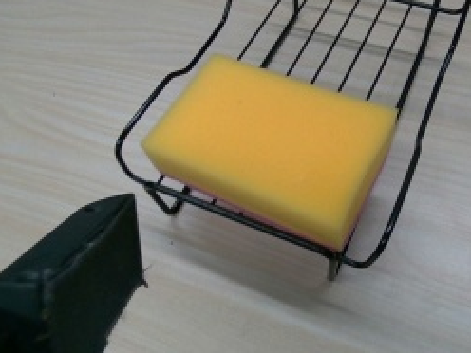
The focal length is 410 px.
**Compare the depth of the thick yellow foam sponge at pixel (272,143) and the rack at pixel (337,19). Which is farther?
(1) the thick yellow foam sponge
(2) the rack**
2

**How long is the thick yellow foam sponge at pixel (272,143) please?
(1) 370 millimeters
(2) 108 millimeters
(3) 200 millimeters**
2

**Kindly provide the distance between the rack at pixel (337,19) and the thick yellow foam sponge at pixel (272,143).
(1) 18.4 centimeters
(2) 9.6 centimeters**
1

